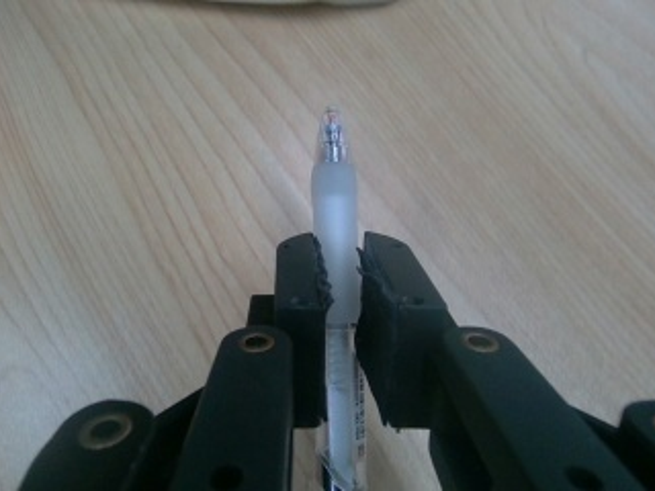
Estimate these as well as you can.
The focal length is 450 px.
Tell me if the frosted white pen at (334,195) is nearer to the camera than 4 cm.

No.

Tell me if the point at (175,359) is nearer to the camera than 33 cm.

Yes.

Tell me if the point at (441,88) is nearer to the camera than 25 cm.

Yes.

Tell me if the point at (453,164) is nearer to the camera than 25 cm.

Yes.

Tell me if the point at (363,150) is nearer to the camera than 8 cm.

No.

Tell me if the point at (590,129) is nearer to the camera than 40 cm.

Yes.

